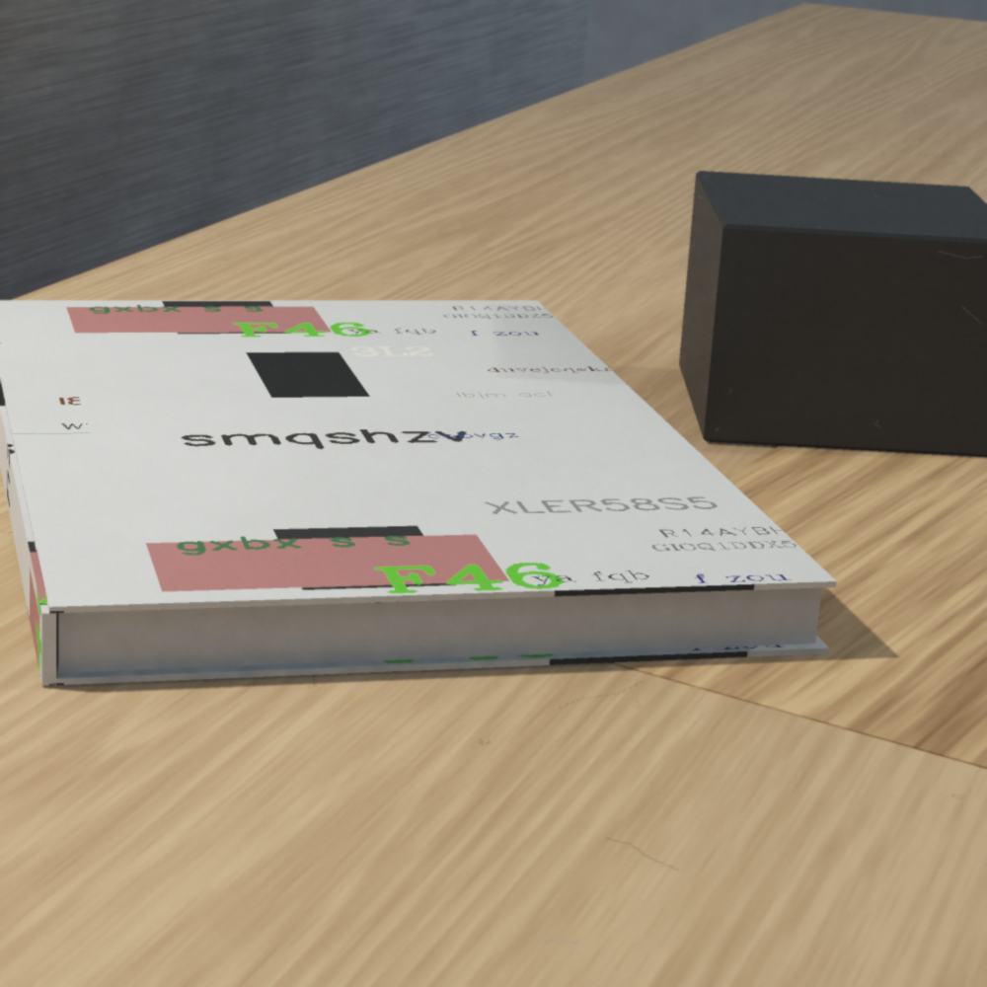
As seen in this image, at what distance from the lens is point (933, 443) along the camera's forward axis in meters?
0.483

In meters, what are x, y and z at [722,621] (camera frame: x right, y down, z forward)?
(0.036, 0.020, 0.374)

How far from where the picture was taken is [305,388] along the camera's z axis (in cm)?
45.8

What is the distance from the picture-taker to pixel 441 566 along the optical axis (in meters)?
0.370

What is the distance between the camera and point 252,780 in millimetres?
323

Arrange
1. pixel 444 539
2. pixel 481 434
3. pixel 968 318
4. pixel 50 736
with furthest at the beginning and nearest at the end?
pixel 968 318 > pixel 481 434 > pixel 444 539 > pixel 50 736

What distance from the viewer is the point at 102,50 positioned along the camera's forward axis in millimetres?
816

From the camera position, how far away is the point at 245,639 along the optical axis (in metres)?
0.355

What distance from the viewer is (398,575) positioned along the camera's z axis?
1.195 feet

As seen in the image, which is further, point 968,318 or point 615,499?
point 968,318

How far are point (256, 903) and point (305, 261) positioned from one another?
0.342 metres

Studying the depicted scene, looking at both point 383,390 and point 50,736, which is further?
point 383,390

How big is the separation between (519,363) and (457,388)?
0.079ft

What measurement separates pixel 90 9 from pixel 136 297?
0.879 ft

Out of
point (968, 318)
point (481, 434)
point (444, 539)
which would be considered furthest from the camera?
point (968, 318)

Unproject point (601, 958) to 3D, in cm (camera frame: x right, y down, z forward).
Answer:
(1.3, 5.5, 28.3)

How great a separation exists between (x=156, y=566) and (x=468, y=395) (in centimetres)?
11.3

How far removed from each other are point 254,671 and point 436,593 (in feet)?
0.096

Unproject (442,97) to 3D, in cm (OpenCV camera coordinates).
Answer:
(-2.3, -18.3, 111.3)

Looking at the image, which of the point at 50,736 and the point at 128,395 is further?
the point at 128,395

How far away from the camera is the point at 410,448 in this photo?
0.426m

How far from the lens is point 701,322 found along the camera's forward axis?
19.55 inches

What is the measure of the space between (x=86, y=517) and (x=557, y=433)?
0.097 m
